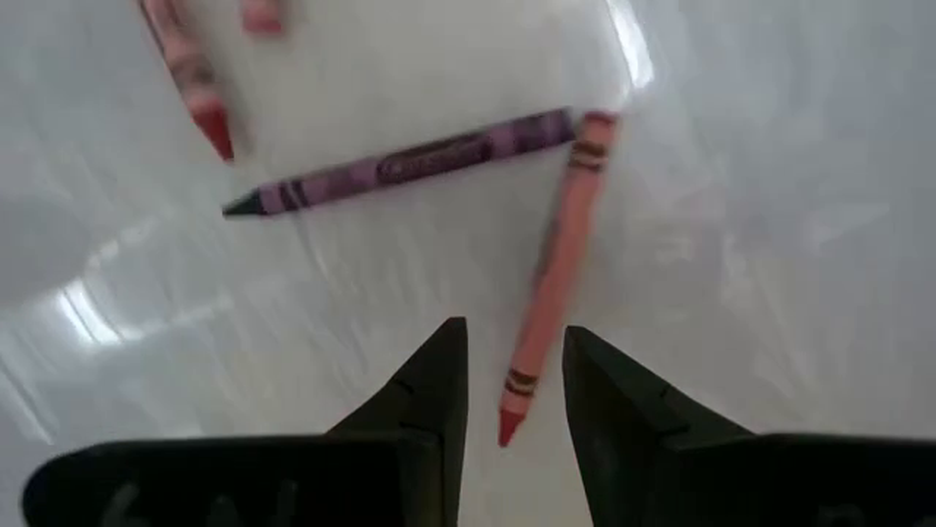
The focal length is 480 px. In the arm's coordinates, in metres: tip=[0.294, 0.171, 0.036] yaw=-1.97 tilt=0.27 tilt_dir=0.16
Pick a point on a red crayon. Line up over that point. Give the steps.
Red crayon: pixel (566, 236)
Spot straight below the gripper: (522, 328)
Error right in the picture ≈ 0.010 m
Error up in the picture ≈ 0.025 m
Picture right, in the arm's axes = (cos(yaw), sin(yaw)) = (cos(-1.97), sin(-1.97)) = (-0.389, -0.921)
Picture up, in the arm's axes = (-sin(yaw), cos(yaw)) = (0.921, -0.389)
Move = error right × picture right + error up × picture up = 0.010 × (-0.389, -0.921) + 0.025 × (0.921, -0.389) = (0.019, -0.019) m
Goal = tip + move = (0.294, 0.171) + (0.019, -0.019) = (0.313, 0.152) m
Length of the move = √(0.019² + (-0.019)²) = 0.027 m
Lined up already (within 0.02 m)? 0.027 ≥ 0.02, so no
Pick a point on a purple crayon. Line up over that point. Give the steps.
Purple crayon: pixel (528, 133)
Spot straight below the gripper: (522, 328)
Error right in the picture ≈ 0.001 m
Error up in the picture ≈ 0.050 m
Picture right, in the arm's axes = (cos(yaw), sin(yaw)) = (cos(-1.97), sin(-1.97)) = (-0.389, -0.921)
Picture up, in the arm's axes = (-sin(yaw), cos(yaw)) = (0.921, -0.389)
Move = error right × picture right + error up × picture up = 0.001 × (-0.389, -0.921) + 0.050 × (0.921, -0.389) = (0.046, -0.020) m
Goal = tip + move = (0.294, 0.171) + (0.046, -0.020) = (0.340, 0.151) m
Length of the move = √(0.046² + (-0.020)²) = 0.050 m
Lined up already (within 0.02 m)? 0.050 ≥ 0.02, so no
